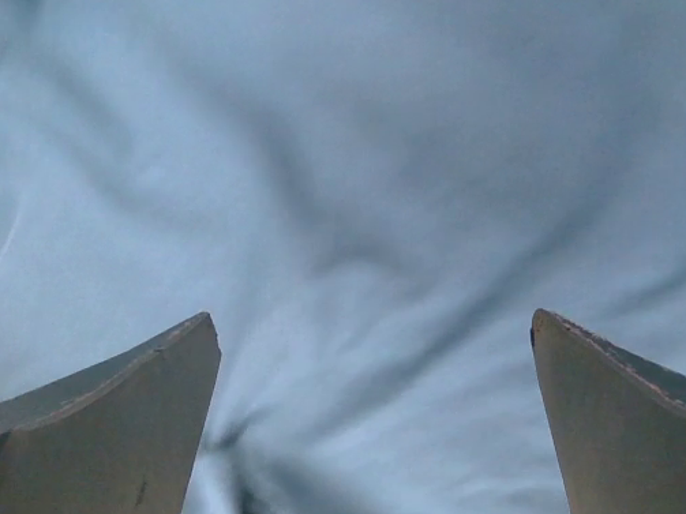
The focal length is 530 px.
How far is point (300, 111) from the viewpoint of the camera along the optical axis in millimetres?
252

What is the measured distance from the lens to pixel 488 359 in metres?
0.248

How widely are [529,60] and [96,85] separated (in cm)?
21.3

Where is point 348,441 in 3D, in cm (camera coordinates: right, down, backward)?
(0.3, 9.8, -28.9)

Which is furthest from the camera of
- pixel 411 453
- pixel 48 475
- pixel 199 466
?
pixel 199 466

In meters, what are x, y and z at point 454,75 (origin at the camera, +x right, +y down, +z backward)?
(0.047, -0.077, -0.225)

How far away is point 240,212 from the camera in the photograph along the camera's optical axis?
10.79 inches

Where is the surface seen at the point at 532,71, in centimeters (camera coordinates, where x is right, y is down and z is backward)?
(7.7, -7.6, -21.5)

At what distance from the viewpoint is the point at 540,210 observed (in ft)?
0.741

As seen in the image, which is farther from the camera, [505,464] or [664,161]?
[505,464]

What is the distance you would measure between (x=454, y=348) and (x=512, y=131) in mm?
102

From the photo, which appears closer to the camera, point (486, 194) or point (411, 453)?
point (486, 194)

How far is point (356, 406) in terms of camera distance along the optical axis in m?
0.282

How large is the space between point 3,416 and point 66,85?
0.252 meters

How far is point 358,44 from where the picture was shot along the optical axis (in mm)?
236

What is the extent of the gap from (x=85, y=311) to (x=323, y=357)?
0.485 feet

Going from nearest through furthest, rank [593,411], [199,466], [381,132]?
[593,411]
[381,132]
[199,466]

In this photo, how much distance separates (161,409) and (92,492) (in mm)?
27

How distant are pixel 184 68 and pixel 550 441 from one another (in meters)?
0.249

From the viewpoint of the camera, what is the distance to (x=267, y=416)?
11.89 inches

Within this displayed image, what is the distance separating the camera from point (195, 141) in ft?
0.893

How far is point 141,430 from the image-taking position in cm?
10.5

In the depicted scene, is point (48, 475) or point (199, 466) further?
point (199, 466)
